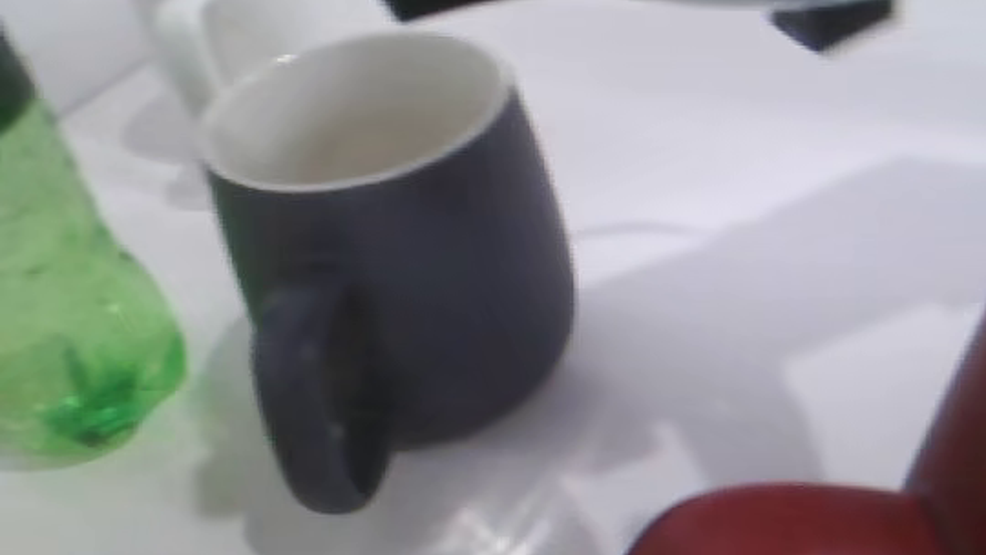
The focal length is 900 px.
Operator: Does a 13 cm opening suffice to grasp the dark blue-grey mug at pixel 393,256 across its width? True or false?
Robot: true
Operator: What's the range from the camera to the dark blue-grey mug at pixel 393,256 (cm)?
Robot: 19.9 cm
